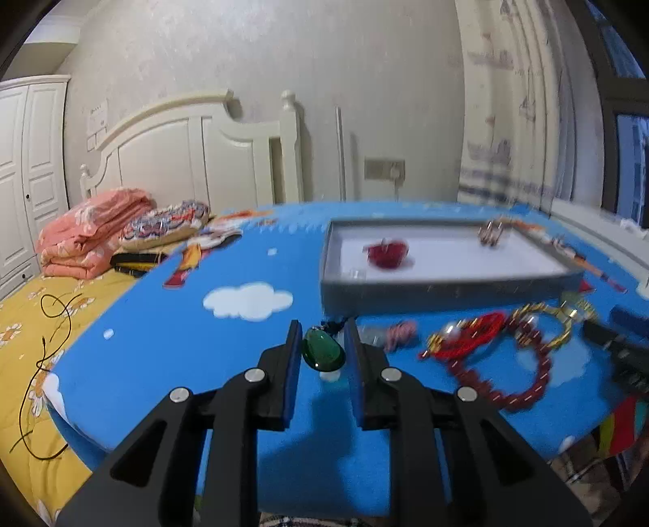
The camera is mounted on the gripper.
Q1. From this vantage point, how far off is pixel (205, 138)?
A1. Roughly 0.928 meters.

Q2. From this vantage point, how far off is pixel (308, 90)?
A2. Roughly 0.860 meters.

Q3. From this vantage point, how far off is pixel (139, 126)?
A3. Roughly 0.888 meters.

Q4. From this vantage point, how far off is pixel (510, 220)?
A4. Roughly 0.442 meters.

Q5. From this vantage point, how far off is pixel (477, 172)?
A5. Roughly 0.678 meters.

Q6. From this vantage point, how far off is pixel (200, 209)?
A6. Roughly 0.786 meters.

